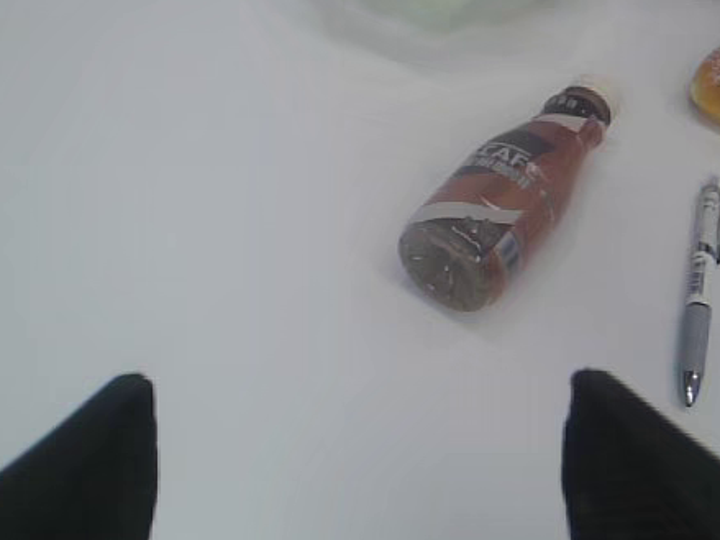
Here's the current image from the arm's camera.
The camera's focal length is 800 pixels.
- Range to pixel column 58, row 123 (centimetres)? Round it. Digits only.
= 48
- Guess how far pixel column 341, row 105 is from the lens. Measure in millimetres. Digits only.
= 497
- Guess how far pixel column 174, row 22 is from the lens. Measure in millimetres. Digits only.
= 540
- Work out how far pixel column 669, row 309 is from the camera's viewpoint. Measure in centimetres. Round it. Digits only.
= 42
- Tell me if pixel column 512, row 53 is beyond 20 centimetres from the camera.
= yes
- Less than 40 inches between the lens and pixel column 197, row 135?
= yes
